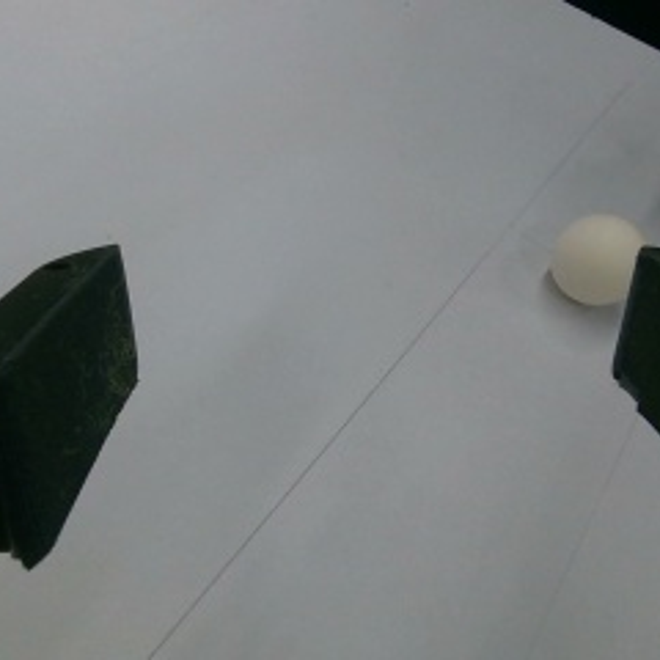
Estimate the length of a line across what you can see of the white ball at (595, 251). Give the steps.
True size: about 3.7 cm
Edges: (581, 300), (607, 216)
Size in the image = sqrt((607 - 581)^2 + (300 - 216)^2) = 88 px
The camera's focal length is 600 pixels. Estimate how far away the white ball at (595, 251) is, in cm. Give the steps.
Distance = focal length * true size / size in the image = 600 * 3.7 / 88 = 25.2 cm
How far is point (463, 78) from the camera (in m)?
0.36
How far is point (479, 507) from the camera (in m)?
0.21
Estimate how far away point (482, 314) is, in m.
0.26
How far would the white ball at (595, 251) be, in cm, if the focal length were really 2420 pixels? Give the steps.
Distance = focal length * true size / size in the image = 2420 * 3.7 / 88 = 101.8 cm
